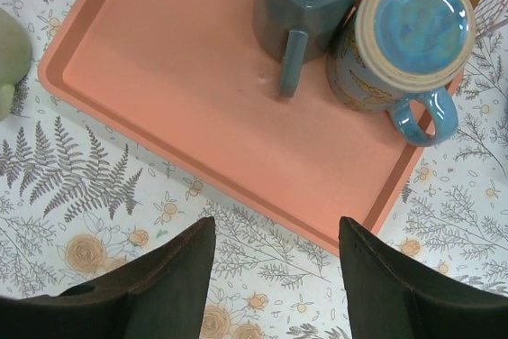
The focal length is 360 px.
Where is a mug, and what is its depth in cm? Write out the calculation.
Pixel: (406, 42)
Endpoints: (353, 15), (455, 75)
Apparent span = √((455 - 353)² + (75 - 15)²) = 118 px
Actual span ≈ 8.0 cm
Distance from the camera = focal length · actual span / apparent span = 360 · 8.0 / 118 = 24.4 cm
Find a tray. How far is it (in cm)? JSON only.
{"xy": [154, 53], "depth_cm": 33.5}
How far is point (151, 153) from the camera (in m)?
0.36
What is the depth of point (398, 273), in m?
0.09
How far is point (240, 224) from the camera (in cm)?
36.7
